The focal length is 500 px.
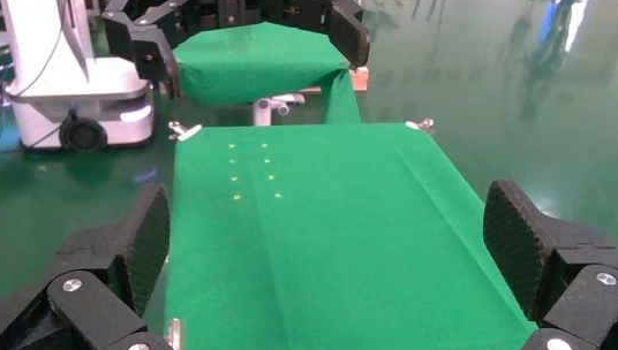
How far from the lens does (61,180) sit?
1898mm

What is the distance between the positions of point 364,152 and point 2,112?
2.00m

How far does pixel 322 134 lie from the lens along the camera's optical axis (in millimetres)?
1152

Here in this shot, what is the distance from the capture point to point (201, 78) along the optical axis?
4.879 ft

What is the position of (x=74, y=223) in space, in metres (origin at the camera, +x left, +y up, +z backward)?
(0.805, -0.168, -1.702)

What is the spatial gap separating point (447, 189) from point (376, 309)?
13.58 inches

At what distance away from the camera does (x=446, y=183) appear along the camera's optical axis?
1.00m

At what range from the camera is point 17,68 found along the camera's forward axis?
6.052 ft

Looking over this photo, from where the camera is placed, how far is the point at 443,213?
3.022 ft

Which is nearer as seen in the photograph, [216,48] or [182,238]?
[182,238]

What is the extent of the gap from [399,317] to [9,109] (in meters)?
2.30

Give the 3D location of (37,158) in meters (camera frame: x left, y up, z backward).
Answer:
(1.104, 0.068, -2.006)

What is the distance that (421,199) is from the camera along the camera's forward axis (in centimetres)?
95.5

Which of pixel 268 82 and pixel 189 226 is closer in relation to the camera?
pixel 189 226

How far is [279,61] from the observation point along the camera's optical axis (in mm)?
1505

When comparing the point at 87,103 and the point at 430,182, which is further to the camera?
the point at 87,103

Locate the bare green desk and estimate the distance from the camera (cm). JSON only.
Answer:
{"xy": [324, 220], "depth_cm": 89.4}

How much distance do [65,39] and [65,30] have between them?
0.04m
